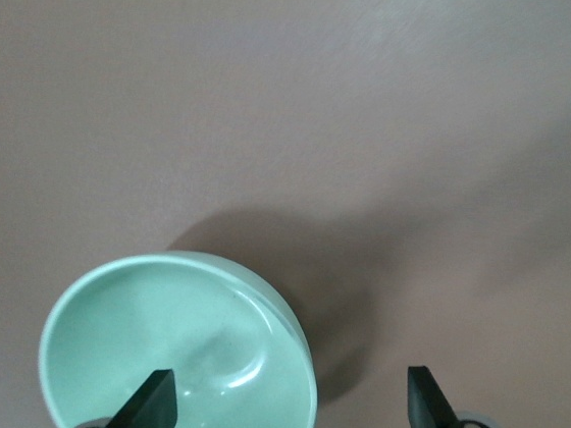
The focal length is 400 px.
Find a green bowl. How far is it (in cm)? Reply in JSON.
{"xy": [189, 313], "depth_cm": 21.0}
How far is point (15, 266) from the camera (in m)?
0.232
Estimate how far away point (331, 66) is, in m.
0.195
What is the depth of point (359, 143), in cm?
20.2
